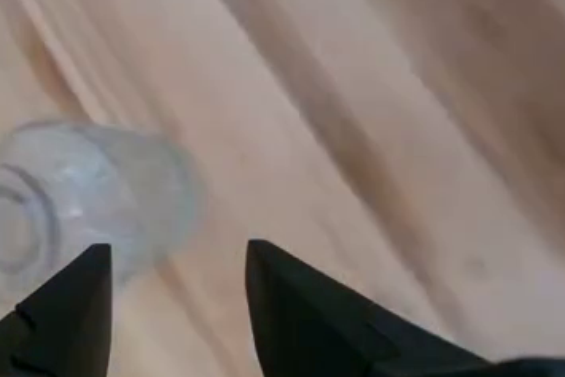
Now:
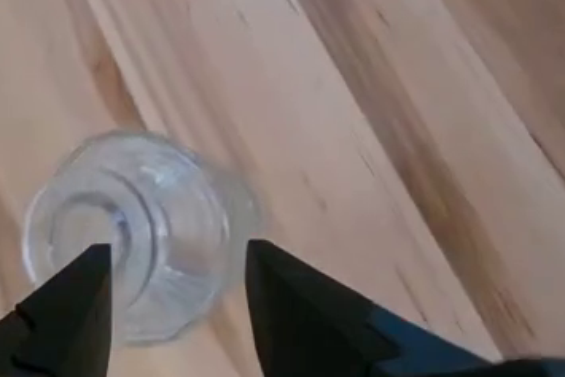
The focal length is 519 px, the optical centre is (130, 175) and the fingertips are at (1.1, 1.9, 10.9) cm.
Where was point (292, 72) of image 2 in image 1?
[204, 39]
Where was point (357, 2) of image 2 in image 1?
out of view
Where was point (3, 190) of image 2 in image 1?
out of view
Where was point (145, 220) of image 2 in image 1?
[50, 206]
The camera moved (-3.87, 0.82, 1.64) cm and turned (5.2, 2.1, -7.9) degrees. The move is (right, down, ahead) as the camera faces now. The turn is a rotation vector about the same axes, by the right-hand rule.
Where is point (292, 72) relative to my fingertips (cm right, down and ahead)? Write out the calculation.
In image 1: (204, 39)
Lens distortion: small
Without the rotation = (204, 39) rotated by (-5.2, -2.1, 7.9) degrees = (198, 99)
Disparity in x = 198 − 292 = -94 px
Pixels from centre = 198 − 130 = 68 px
Depth = (focal length × move right − pixels from centre × move ahead) ÷ disparity = (519 × (-3.87) − 68 × 1.64) ÷ (-94) = (-2008.53 − 111.52) ÷ (-94) = -2120.05 ÷ (-94) = 22.6 cm
Right of the camera = (x − centre x) × depth ÷ focal length = (292 − 130) × 22.6 ÷ 519 = 7.1 cm
Down from the camera = (y − centre y) × depth ÷ focal length = (72 − 175) × 22.6 ÷ 519 = -4.5 cm
Offset = (right, down, depth) − fingertips = (7.1, -4.5, 22.6) − (1.1, 1.9, 10.9) = (6.0, -6.4, 11.7) cm
Between the fingers? no
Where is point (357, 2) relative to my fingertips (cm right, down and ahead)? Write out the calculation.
In image 1: out of view, so can't triangulate
Depth by eye ≈ 21.1 cm
Right of the camera = (x − centre x) × depth ÷ focal length = (357 − 130) × 21.1 ÷ 519 = 9.2 cm
Down from the camera = (y − centre y) × depth ÷ focal length = (2 − 175) × 21.1 ÷ 519 = -7.0 cm
Offset = (right, down, depth) − fingertips = (9.2, -7.0, 21.1) − (1.1, 1.9, 10.9) = (8.1, -8.9, 10.2) cm
Between the fingers? no
